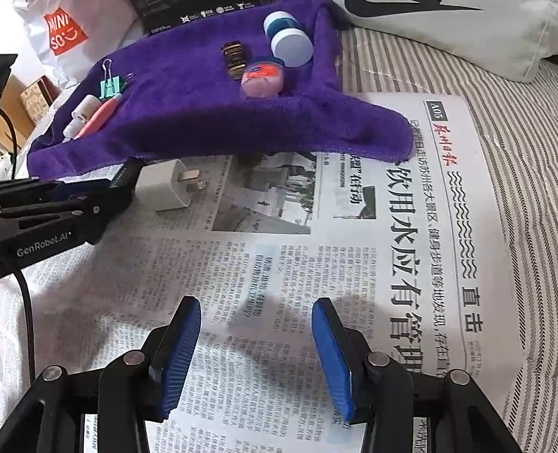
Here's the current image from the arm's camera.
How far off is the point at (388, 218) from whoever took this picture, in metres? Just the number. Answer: 0.15
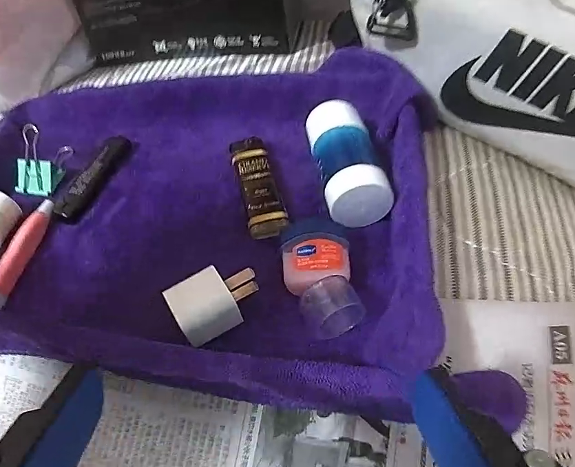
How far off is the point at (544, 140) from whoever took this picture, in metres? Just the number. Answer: 0.23
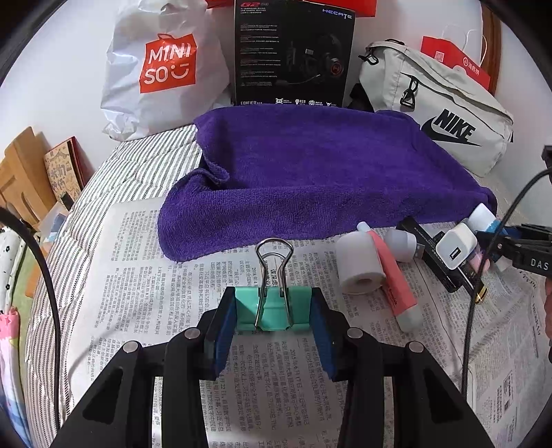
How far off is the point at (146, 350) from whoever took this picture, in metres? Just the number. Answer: 0.07
